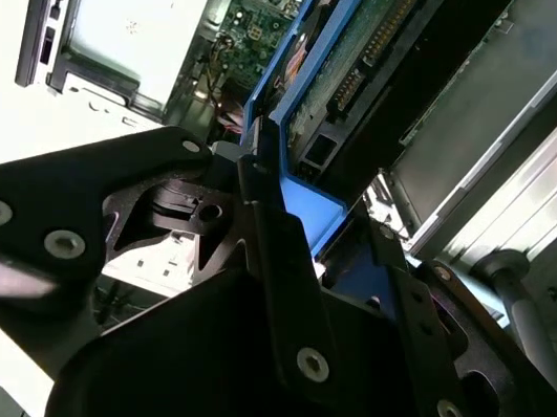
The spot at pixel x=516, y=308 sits twenty-two inches from the camera.
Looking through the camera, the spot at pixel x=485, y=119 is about fourteen inches away.
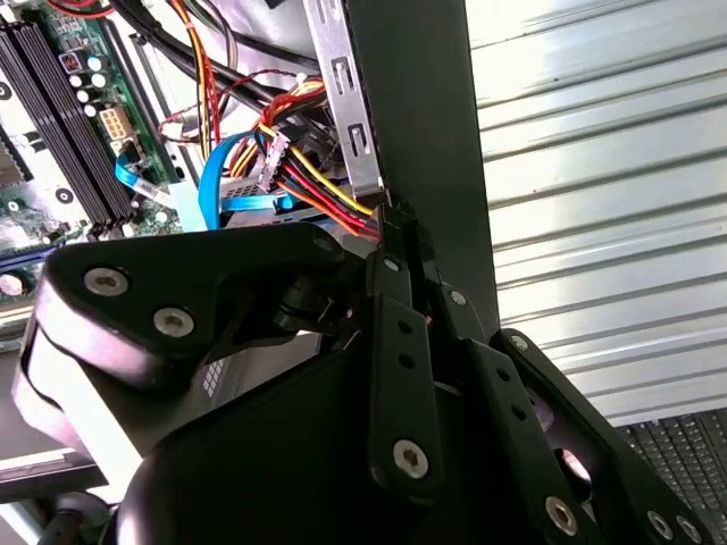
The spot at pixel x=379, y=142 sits six inches from the camera.
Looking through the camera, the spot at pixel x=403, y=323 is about four inches away.
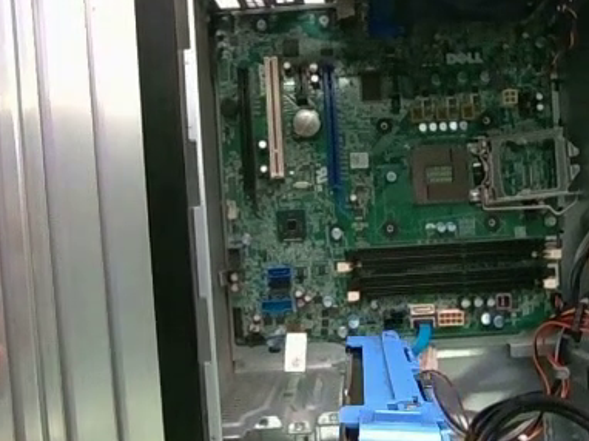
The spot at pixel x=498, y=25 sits seventeen inches from the camera.
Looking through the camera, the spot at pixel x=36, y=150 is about nineteen inches away.
